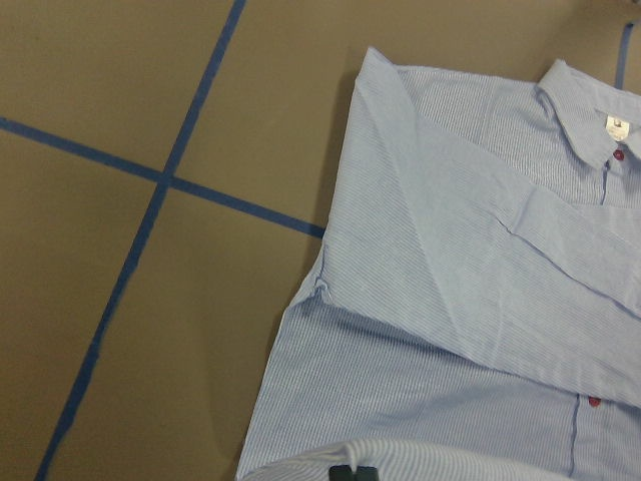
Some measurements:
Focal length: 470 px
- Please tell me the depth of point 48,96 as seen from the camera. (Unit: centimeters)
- 38.5 cm.
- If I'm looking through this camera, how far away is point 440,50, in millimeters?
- 466 mm.
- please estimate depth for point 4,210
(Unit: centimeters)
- 35.6 cm.
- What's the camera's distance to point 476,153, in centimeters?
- 44.4 cm.
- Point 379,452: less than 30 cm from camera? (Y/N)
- Y.
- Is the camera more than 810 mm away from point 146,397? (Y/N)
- N.
